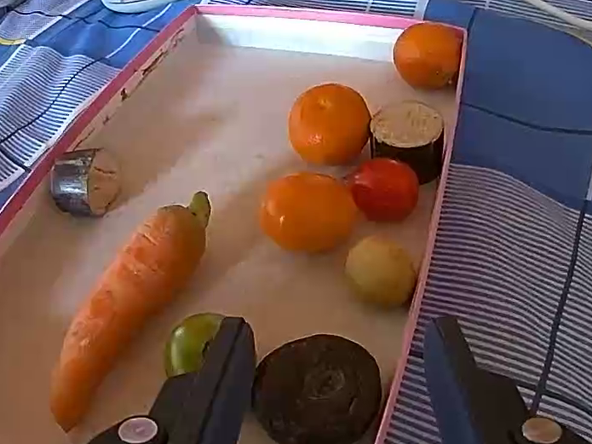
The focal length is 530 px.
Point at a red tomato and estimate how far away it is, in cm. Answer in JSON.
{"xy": [386, 188], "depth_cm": 22.1}
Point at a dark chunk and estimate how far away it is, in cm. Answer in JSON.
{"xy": [83, 180], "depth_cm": 22.6}
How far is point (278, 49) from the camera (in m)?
0.336
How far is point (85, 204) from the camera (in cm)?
22.9
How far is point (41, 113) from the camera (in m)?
0.330
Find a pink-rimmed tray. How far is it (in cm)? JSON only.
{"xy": [146, 82], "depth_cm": 30.2}
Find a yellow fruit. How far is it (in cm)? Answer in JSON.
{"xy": [382, 271], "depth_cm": 19.3}
